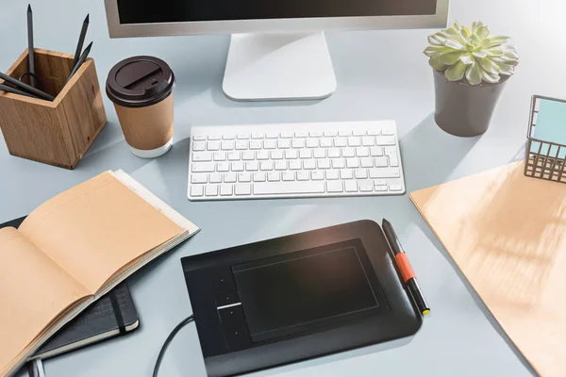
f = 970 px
What's the length of the vector from the keyboard key at pixel (289, 188) to the white monitor stand at pixel (278, 67)? No need to be exact.
Answer: 0.2 meters
Need to know how long the white keyboard at pixel (295, 160) is before moving on.
(A) 0.3 meters (B) 0.1 meters (C) 0.5 meters
Answer: (A)
Quick one: depth of the keyboard key at pixel (289, 188)?
(A) 3.7 meters (B) 1.3 meters (C) 6.3 meters (D) 2.2 meters
Answer: (B)
the depth at the stylus pen at pixel (405, 268)?
(A) 0.1 meters (B) 1.2 meters (C) 0.6 meters (D) 0.3 meters
Answer: (B)
If you measured the keyboard key at pixel (289, 188) with a tape, what would you get along its longest side? No need to be exact.
Answer: 0.1 meters
